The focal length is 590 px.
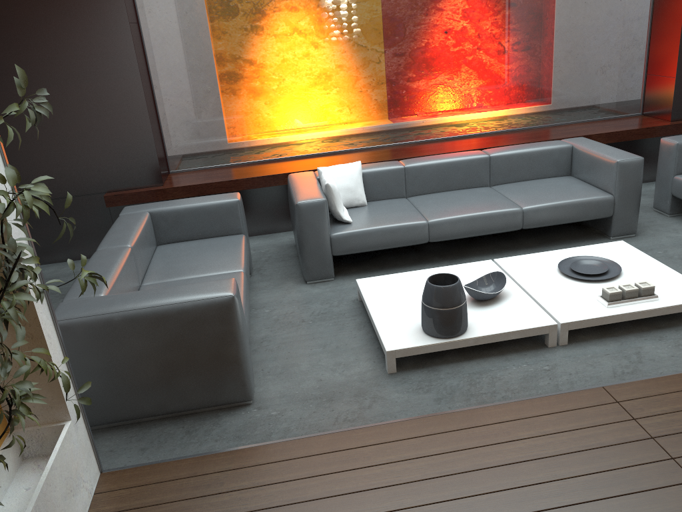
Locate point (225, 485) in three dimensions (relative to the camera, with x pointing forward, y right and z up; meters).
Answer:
(2.61, -0.51, -1.02)

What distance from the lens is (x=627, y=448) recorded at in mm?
2596

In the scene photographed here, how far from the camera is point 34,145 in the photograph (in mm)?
5090

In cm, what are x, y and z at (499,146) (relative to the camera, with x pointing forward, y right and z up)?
(561, 151, 104)

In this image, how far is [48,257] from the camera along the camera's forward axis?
17.9 feet

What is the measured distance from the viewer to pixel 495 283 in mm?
3797

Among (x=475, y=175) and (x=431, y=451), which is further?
(x=475, y=175)

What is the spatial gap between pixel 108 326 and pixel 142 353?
0.21 meters

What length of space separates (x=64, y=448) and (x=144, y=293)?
85 centimetres

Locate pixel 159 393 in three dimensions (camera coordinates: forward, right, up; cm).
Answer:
(303, -93, -70)

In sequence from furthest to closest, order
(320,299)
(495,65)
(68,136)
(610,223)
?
(495,65), (68,136), (610,223), (320,299)

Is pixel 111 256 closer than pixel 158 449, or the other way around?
pixel 158 449

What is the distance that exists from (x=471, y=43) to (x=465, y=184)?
63.2 inches

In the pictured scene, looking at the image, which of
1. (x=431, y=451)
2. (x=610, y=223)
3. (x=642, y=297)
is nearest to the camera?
(x=431, y=451)

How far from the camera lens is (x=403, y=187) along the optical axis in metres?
5.08

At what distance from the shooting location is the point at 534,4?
574cm

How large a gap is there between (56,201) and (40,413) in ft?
10.9

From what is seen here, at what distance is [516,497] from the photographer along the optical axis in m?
2.40

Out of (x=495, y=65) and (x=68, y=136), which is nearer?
(x=68, y=136)

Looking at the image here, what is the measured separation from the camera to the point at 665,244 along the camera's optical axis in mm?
4614

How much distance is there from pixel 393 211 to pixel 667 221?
2391mm

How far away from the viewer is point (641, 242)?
469cm

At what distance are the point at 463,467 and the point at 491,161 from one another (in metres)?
3.16
